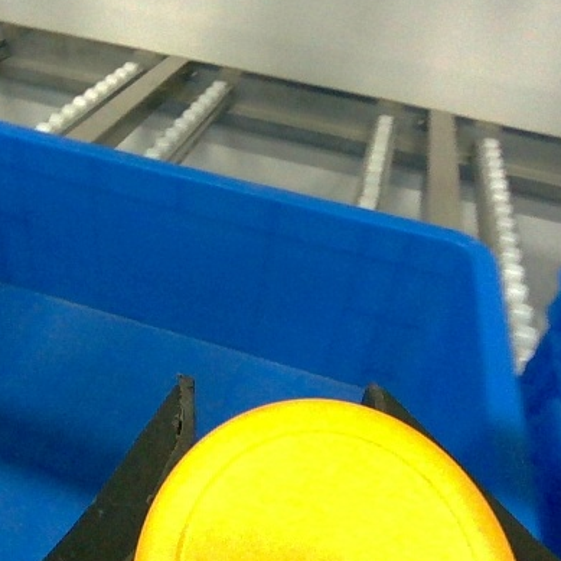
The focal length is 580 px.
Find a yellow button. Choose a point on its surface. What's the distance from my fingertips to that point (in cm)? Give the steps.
Where the fingertips would meet: pixel (278, 400), depth ≈ 10.1 cm
Yellow button: pixel (319, 502), depth ≈ 6.2 cm
Forward = object depth - fingertip depth = 6.2 - 10.1 = -3.9 cm
Right of the fingertips ≈ 0.1 cm
Down from the fingertips ≈ 0.2 cm
Distance = sqrt(forward^2 + right^2 + down^2) = sqrt((-3.9)^2 + 0.1^2 + 0.2^2) = 3.9 cm
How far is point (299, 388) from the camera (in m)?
0.460
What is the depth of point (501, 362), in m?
0.292
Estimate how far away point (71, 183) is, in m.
0.430
